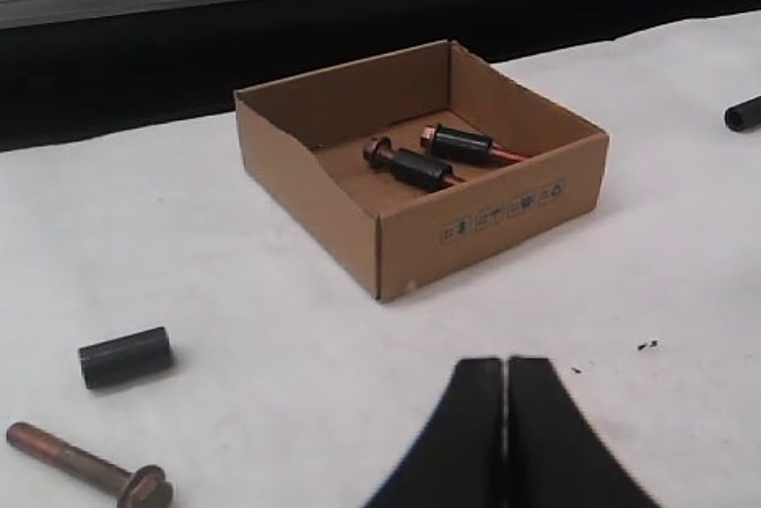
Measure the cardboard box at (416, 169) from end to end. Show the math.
Real span: about 17.5 cm
Endpoints: (281, 203), (595, 126)
Span in the image = sqrt((595 - 281)^2 + (203 - 126)^2) = 323 px
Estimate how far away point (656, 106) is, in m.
0.57
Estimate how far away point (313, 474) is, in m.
0.30
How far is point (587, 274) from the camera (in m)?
0.41
